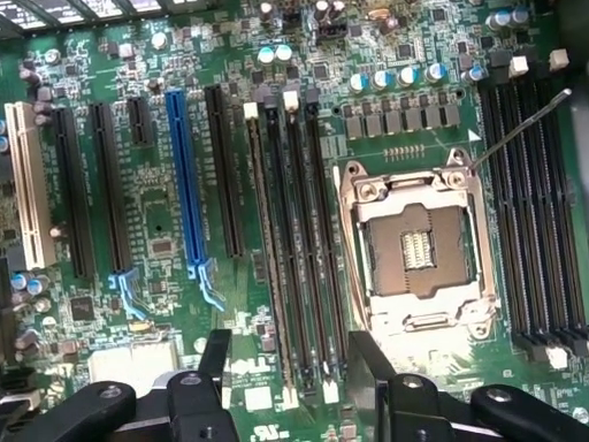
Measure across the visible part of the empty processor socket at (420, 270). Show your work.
Physical size ≈ 8.4 cm
Opposite edges: (408, 171), (428, 330)
Size in the image = √((428 - 408)² + (330 - 171)²) = 160 px
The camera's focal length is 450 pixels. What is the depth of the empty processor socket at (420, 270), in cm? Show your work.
Depth = focal length × physical size / size in the image = 450 × 8.4 / 160 = 23.6 cm
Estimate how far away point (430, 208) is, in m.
0.24
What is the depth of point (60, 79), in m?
0.24
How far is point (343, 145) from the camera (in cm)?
24.1
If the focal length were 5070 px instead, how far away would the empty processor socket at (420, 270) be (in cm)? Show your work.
Depth = focal length × physical size / size in the image = 5070 × 8.4 / 160 = 266.2 cm
